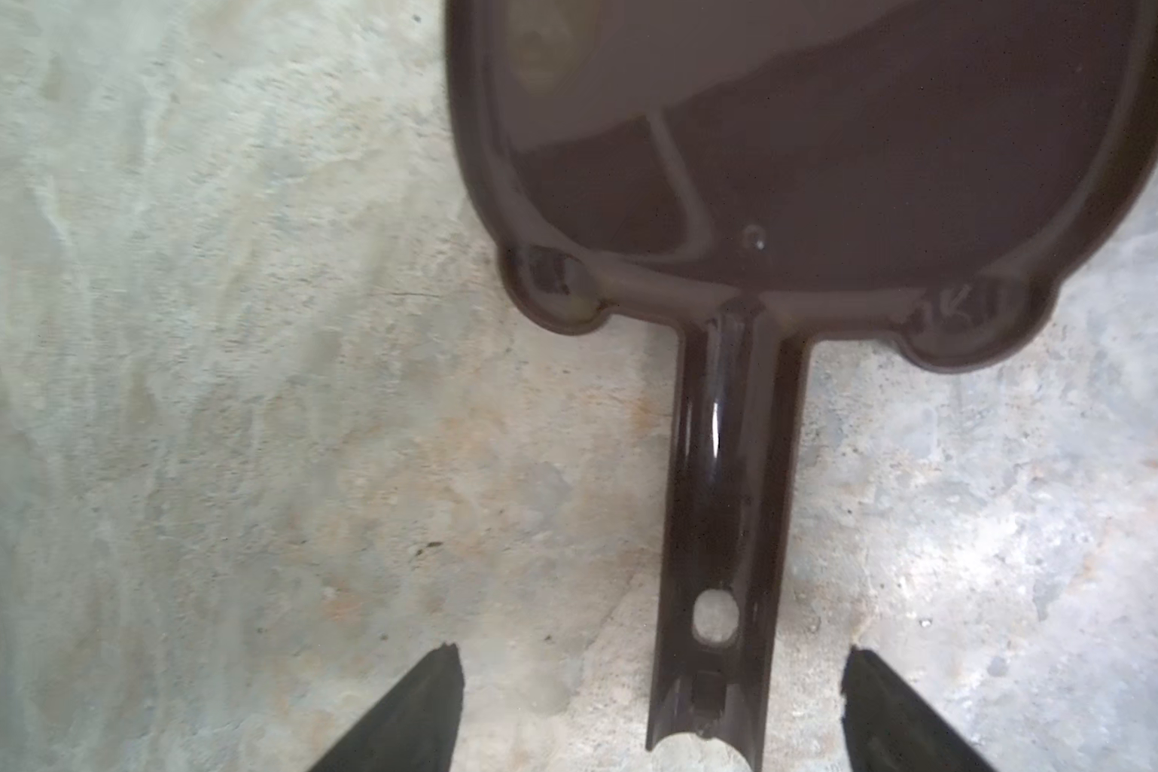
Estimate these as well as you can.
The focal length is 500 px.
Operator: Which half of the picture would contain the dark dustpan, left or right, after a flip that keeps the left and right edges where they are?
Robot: right
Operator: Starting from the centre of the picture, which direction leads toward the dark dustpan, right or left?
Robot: right
